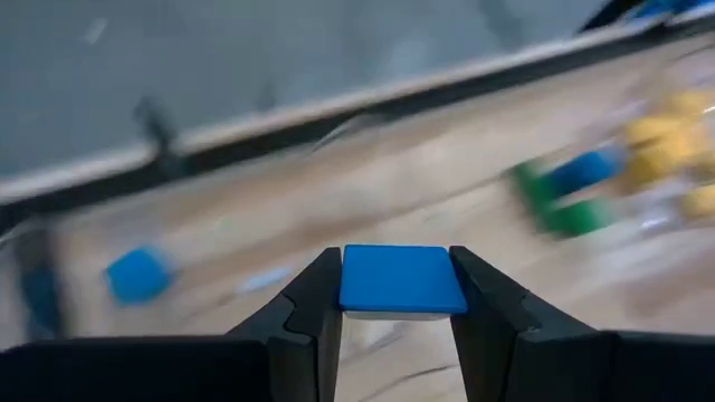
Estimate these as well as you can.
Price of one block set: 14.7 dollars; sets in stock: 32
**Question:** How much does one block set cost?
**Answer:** 14.7 dollars

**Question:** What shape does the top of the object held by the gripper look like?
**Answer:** Roughly rectangular

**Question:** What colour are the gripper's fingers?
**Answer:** The gripper's fingers are black.

**Question:** what is distance of pixel [680, 122] to the camera
**Answer:** 40.4 cm

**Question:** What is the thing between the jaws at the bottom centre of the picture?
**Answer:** A block with a blue top

**Question:** Range to the blue block seen at [402, 279]?
**Answer:** 8.7 cm

